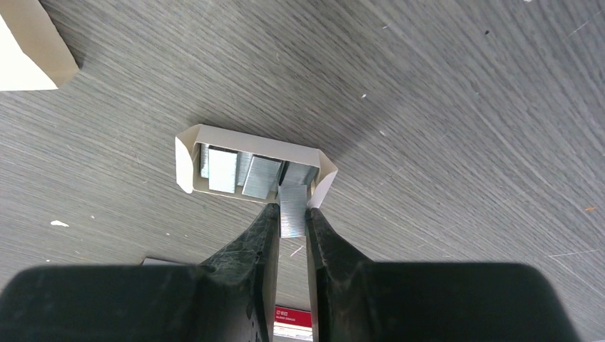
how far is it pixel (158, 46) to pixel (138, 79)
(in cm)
1.7 centimetres or so.

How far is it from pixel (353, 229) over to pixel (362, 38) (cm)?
The distance is about 11.8 centimetres.

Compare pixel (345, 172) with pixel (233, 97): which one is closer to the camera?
Closer: pixel (233, 97)

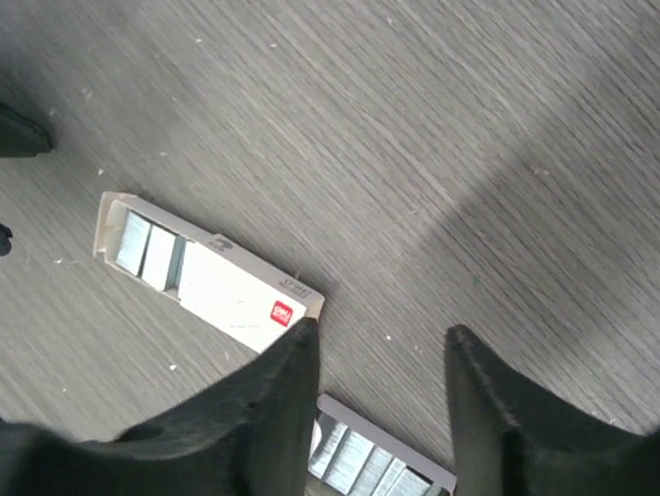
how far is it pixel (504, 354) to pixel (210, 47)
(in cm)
16.2 centimetres or so.

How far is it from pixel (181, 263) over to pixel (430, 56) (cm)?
The distance is about 12.6 centimetres.

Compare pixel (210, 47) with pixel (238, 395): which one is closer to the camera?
Closer: pixel (238, 395)

